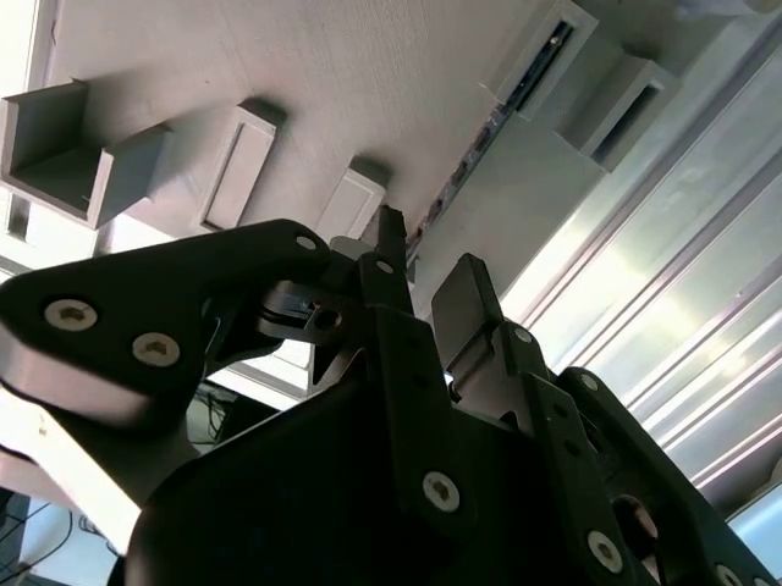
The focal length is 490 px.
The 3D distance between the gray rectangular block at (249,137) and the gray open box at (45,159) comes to 3.1in.
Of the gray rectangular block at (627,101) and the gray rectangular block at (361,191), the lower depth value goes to the gray rectangular block at (627,101).
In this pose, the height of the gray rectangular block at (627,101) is 1.1in.
